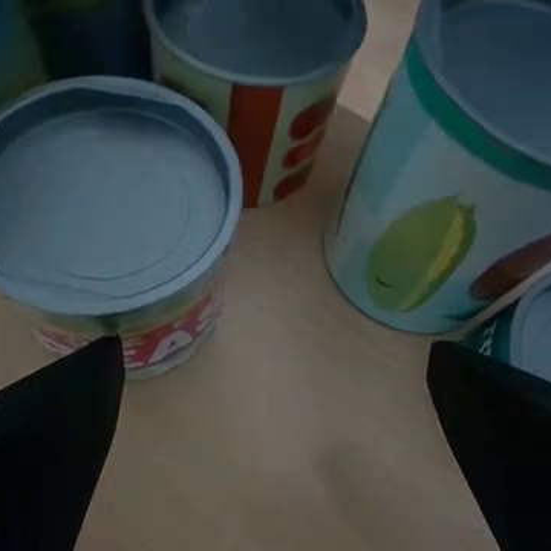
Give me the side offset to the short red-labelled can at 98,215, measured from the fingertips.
4.1 cm to the left

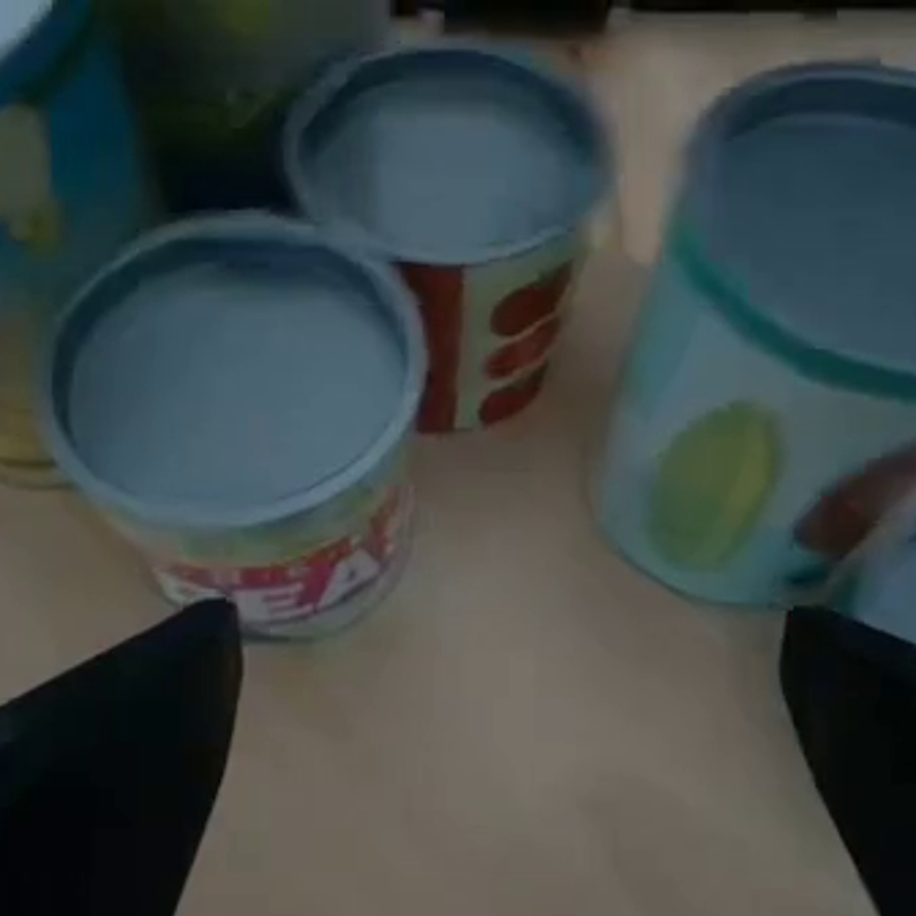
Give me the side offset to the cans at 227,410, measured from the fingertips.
4.5 cm to the left

